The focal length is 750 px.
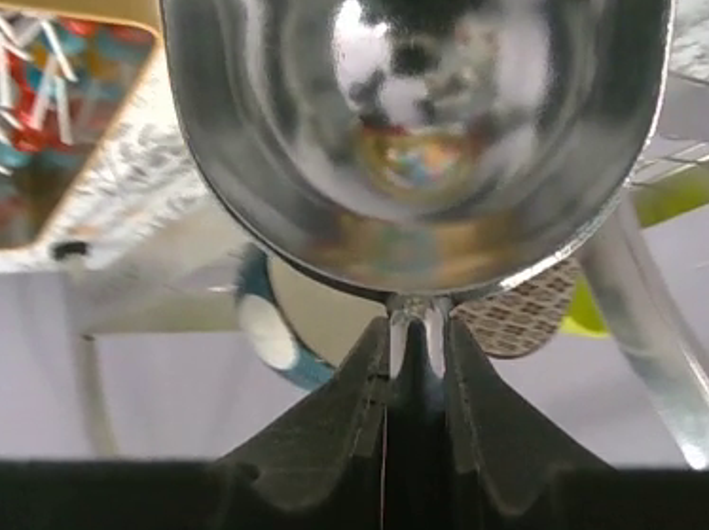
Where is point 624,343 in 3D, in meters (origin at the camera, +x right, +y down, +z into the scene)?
(0.078, 0.023, 0.210)

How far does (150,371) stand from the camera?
62.8 cm

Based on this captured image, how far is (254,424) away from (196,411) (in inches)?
2.21

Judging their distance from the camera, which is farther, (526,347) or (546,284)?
(546,284)

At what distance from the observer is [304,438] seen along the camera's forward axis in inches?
3.25

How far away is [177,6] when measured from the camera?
4.58 inches

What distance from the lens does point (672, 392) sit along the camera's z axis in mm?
208

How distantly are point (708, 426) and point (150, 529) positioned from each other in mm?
208

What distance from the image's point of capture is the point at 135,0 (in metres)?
0.194

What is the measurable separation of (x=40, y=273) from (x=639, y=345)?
506 millimetres

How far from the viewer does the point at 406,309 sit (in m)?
0.131

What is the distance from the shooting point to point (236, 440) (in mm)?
655

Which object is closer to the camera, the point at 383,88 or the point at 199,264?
the point at 383,88

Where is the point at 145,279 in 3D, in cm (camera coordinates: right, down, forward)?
(-11.2, 0.7, 41.3)

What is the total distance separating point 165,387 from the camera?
0.631 meters

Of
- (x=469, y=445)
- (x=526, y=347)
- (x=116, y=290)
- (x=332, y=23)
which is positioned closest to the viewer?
(x=469, y=445)

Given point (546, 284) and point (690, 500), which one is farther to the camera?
point (546, 284)

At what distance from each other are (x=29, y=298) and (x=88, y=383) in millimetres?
134

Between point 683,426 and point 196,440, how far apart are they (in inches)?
19.28

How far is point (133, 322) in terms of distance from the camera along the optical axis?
51.5cm

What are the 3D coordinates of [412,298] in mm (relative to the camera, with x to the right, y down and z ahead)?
(10, 6, 129)

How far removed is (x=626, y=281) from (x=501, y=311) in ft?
0.468

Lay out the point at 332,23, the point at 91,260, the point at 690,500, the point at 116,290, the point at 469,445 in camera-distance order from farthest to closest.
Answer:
the point at 91,260 → the point at 116,290 → the point at 332,23 → the point at 469,445 → the point at 690,500
